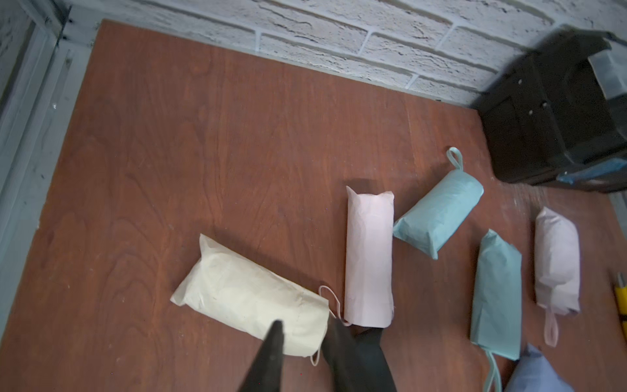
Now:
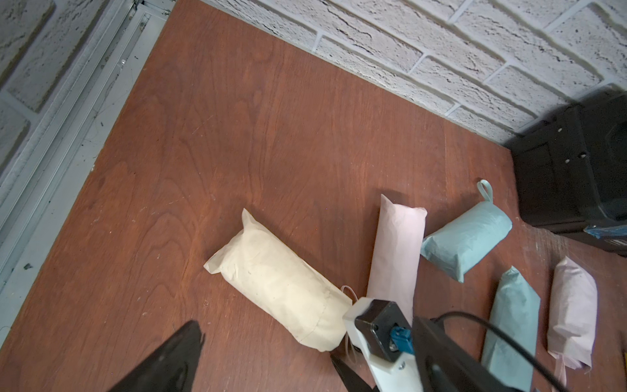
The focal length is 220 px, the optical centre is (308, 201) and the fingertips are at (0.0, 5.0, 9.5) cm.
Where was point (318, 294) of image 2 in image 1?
[289, 303]
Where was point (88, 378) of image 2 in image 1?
out of view
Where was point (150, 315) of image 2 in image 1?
[125, 360]
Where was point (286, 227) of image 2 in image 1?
[252, 240]
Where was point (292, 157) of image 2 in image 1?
[248, 168]
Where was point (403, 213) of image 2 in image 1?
[368, 202]
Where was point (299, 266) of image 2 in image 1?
[267, 280]
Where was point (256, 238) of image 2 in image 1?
[217, 262]
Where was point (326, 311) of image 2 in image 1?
[300, 318]
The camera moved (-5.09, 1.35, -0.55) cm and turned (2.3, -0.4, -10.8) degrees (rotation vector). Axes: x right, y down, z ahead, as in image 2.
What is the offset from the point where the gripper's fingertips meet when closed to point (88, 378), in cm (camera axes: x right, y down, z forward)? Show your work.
In image 1: out of view, so can't triangulate
Depth by eye ≈ 20.6 cm
Right of the camera ≈ -20.8 cm
Down from the camera ≈ 15.5 cm
Offset = (right, down, depth) - fingertips = (-20.8, 15.5, 20.6) - (0.0, 5.0, 9.5) = (-20.8, 10.5, 11.1) cm
Would closing now pinch that exact spot? no
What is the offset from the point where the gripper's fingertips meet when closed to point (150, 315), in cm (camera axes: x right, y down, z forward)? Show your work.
In image 1: (125, 360)
Lens distortion: small
Corrected for the turn = (125, 360) rotated by (-2.3, 0.4, 10.8) degrees = (95, 334)
Disparity in x = 95 - 150 = -55 px
Pixels from centre = 95 - 308 = -213 px
Depth = (focal length × move right - pixels from centre × move ahead) / disparity = (220 × (-5.09) - (-213) × (-0.55)) / (-55) = (-1119.8 - 117.15) / (-55) = -1236.95 / (-55) = 22.5 cm
Right of the camera ≈ -16.2 cm
Down from the camera ≈ 10.9 cm
Offset = (right, down, depth) - fingertips = (-16.2, 10.9, 22.5) - (0.0, 5.0, 9.5) = (-16.2, 5.9, 13.0) cm
Would closing now pinch that exact spot? no
